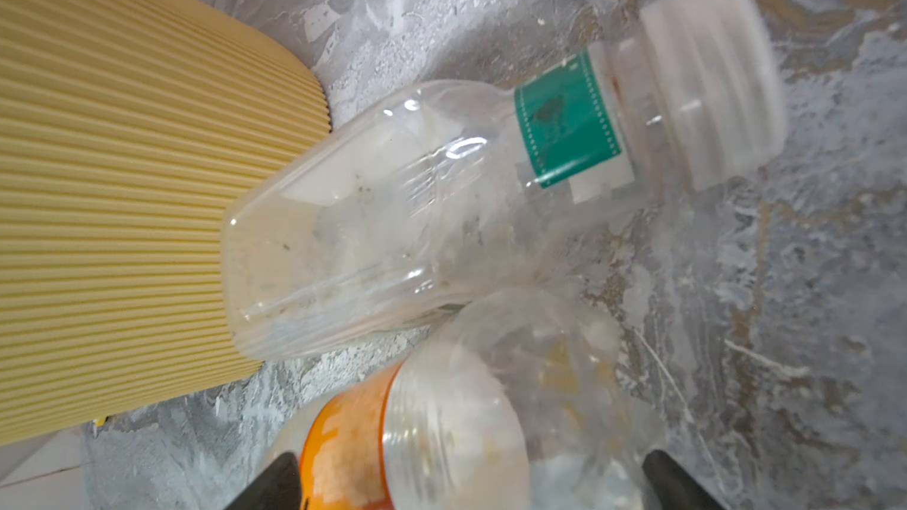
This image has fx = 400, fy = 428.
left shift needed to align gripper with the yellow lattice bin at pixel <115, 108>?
Yes
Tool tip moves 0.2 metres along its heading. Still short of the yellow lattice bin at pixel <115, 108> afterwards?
No
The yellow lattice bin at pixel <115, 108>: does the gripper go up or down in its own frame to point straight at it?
Up
